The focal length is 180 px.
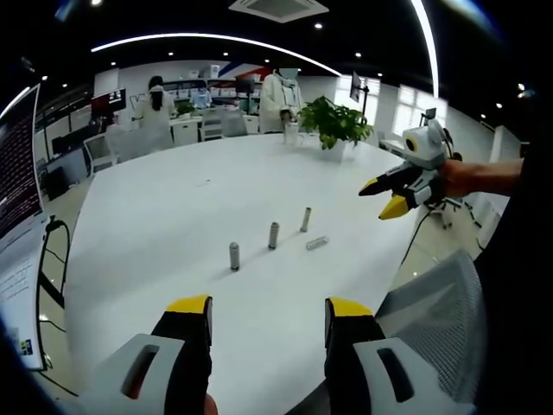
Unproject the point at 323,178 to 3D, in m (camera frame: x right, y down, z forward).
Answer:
(0.200, -0.146, 0.680)

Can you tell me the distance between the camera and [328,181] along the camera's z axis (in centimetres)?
66.5

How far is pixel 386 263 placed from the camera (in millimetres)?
333

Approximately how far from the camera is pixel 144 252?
0.987 ft

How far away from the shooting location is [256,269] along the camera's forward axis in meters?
0.308

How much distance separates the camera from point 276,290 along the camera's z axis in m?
0.276

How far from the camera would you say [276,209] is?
0.469 m

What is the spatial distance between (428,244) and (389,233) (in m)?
2.056

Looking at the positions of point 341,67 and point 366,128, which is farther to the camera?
point 341,67

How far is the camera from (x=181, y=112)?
281.8cm

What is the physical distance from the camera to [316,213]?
18.39 inches

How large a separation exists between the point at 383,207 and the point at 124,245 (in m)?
0.744

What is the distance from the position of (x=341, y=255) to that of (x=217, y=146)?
36.22 inches

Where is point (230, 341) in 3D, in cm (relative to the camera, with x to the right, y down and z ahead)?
(-5.6, 16.7, 19.9)

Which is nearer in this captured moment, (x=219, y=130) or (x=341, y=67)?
(x=219, y=130)

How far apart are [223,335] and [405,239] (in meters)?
0.492

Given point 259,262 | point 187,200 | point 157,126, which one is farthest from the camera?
point 157,126
